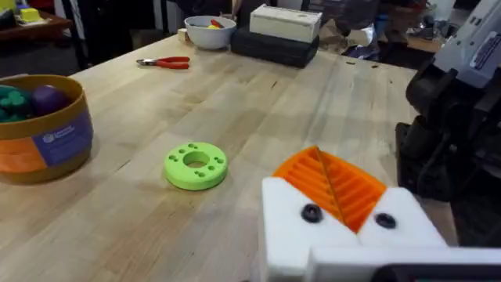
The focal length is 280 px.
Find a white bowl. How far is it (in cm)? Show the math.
Position in the image: (211, 39)
Edge pixels: (187, 32), (232, 32)
Span in pixels = 232 - 187 = 45 px
Physical span ≈ 13.1 cm
Distance = focal length · physical span / span in pixels = 280 · 13.1 / 45 = 81.5 cm
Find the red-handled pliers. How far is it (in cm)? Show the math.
Position in the image: (176, 63)
Edge pixels: (138, 63), (186, 63)
Span in pixels = 186 - 138 = 48 px
Physical span ≈ 12.3 cm
Distance = focal length · physical span / span in pixels = 280 · 12.3 / 48 = 71.8 cm
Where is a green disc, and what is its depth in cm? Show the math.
Position in the image: (192, 177)
Edge pixels: (164, 166), (227, 166)
Span in pixels = 227 - 164 = 63 px
Physical span ≈ 8.6 cm
Distance = focal length · physical span / span in pixels = 280 · 8.6 / 63 = 38.2 cm
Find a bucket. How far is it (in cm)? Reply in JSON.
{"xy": [45, 142], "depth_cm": 34.2}
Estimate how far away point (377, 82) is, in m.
0.755
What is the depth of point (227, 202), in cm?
37.5
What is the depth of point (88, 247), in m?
0.306
